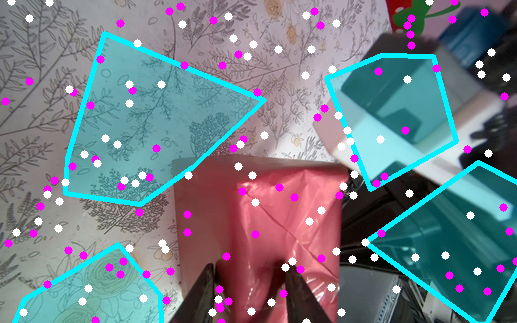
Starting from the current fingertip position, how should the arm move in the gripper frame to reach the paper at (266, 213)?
Right 8 mm / up 35 mm / forward 2 mm
